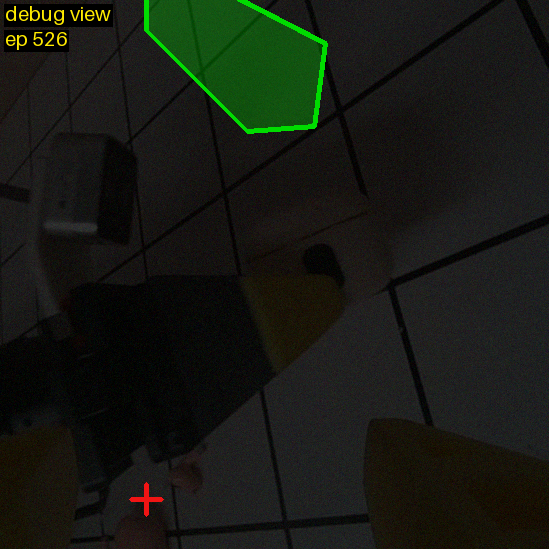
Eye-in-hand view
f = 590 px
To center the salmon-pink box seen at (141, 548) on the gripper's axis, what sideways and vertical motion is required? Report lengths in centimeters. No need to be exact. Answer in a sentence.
Move 4 centimetres to the left and 28 centimetres down to align with the salmon-pink box seen at (141, 548).

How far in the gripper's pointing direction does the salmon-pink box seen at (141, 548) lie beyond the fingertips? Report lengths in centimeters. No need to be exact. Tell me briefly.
Approx. 18 centimetres.

